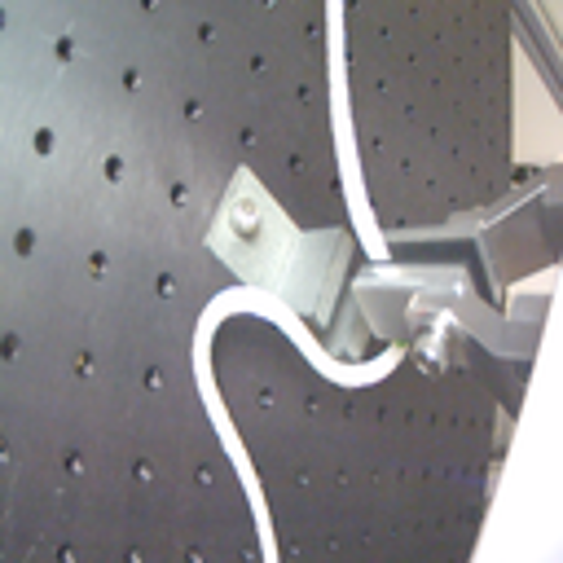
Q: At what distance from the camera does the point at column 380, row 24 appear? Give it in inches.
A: roughly 8.9 inches
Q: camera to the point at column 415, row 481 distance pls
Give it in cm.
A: roughly 24.4 centimetres
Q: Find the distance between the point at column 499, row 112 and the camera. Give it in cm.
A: roughly 31.0 centimetres
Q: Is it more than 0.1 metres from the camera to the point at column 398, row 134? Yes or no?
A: yes
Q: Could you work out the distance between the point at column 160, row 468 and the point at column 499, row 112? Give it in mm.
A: roughly 296 millimetres
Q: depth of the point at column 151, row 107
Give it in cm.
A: roughly 15.1 centimetres
